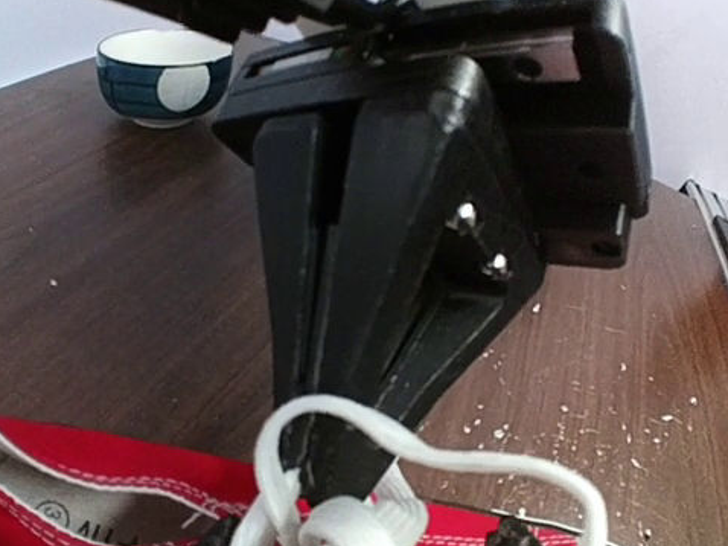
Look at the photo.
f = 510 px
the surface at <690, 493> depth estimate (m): 0.206
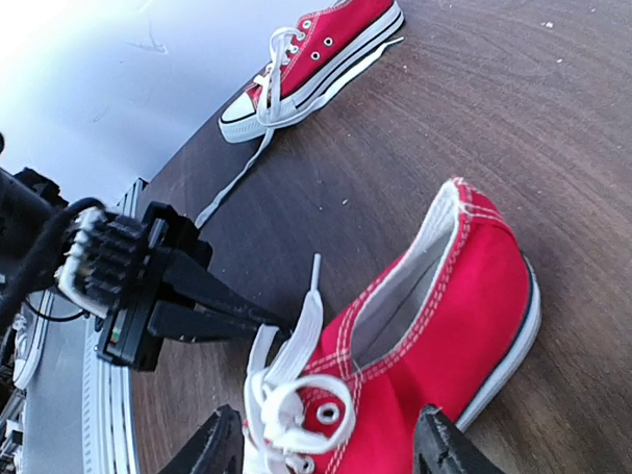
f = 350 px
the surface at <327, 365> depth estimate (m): 0.133
